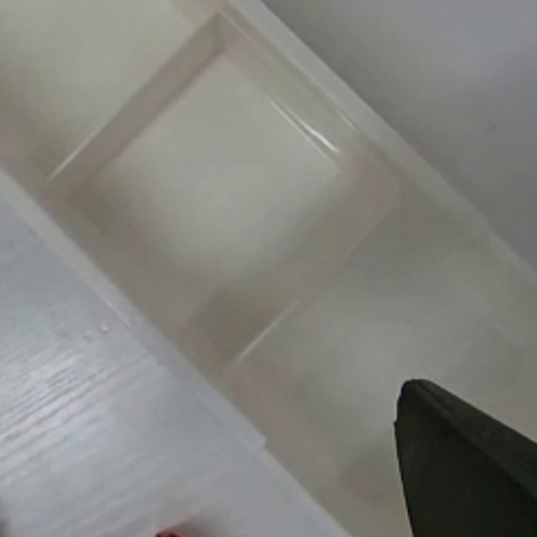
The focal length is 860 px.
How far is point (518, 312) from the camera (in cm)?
29.5
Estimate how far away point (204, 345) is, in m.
0.312
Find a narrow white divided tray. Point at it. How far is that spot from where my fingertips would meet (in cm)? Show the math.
Where the fingertips would meet: at (145, 400), depth ~ 14.9 cm
Narrow white divided tray: at (255, 220), depth ~ 31.9 cm
Forward = object depth - fingertip depth = 31.9 - 14.9 = 17.0 cm
Right of the fingertips ~ 3.4 cm
Down from the fingertips ~ -4.5 cm
Straight-line distance = sqrt(forward**2 + right**2 + down**2) = sqrt(17.0**2 + 3.4**2 + (-4.5)**2) = 17.9 cm
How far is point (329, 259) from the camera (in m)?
0.316
